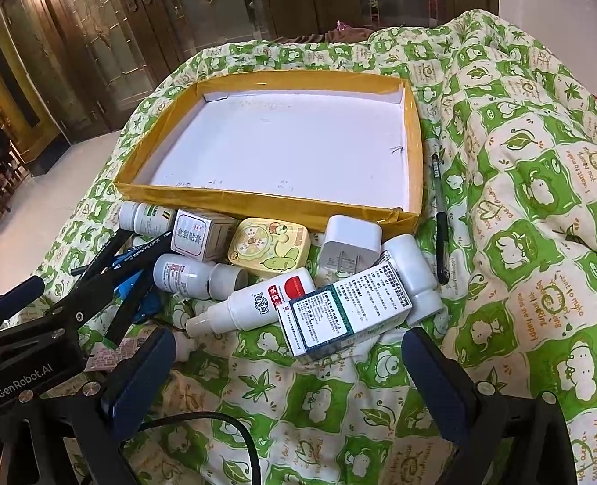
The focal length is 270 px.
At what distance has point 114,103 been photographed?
1426 millimetres

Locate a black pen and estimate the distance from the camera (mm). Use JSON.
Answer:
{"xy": [438, 217], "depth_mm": 221}

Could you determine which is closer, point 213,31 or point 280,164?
point 280,164

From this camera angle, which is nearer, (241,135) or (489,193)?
(489,193)

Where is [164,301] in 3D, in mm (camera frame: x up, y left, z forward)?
(-52, 119, 216)

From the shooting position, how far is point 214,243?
20.4 cm

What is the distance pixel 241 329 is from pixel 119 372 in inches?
4.58

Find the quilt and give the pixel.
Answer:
[526,265]

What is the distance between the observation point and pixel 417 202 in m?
0.202

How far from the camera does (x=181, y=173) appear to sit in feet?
0.971

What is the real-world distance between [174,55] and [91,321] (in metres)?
1.500

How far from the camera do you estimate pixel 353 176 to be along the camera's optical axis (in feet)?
0.847

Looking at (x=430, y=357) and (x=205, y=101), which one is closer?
(x=430, y=357)

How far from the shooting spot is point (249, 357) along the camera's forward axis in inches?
6.80

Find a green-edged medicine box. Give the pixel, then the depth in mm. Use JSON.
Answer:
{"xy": [342, 309], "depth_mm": 152}

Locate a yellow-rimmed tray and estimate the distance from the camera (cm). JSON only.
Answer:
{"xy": [266, 202], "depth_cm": 21.1}

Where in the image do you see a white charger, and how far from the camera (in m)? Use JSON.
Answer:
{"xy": [350, 246], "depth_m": 0.177}

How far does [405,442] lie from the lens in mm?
123

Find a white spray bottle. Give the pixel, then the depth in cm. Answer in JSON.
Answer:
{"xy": [253, 305], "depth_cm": 17.5}

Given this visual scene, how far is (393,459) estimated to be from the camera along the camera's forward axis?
4.68 inches

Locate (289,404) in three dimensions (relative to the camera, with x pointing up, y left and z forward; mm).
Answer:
(-104, 5, 151)

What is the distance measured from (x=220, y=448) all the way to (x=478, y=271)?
0.691 feet

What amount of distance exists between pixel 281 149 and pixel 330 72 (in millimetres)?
145
